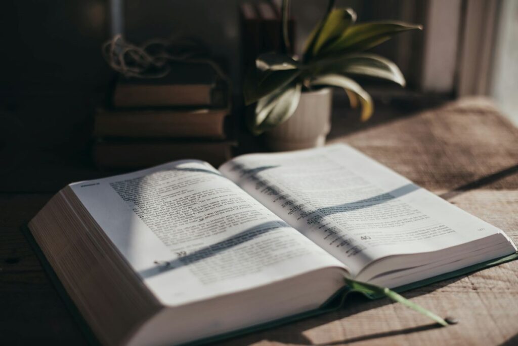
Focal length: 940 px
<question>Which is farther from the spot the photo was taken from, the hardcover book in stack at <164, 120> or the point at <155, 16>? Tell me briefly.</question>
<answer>The point at <155, 16> sits farther back.</answer>
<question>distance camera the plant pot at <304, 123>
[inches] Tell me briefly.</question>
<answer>45.9 inches from the camera.</answer>
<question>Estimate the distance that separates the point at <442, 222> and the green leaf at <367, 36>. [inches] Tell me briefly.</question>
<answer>roughly 11.6 inches</answer>
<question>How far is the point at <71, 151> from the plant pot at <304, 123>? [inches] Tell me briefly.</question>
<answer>roughly 11.6 inches</answer>
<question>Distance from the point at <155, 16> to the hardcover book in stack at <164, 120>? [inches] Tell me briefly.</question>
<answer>Estimated: 15.9 inches.</answer>
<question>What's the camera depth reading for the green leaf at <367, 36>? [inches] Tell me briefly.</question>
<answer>Estimated at 44.7 inches.</answer>
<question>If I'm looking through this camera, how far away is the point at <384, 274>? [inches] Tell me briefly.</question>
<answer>34.4 inches or so.</answer>
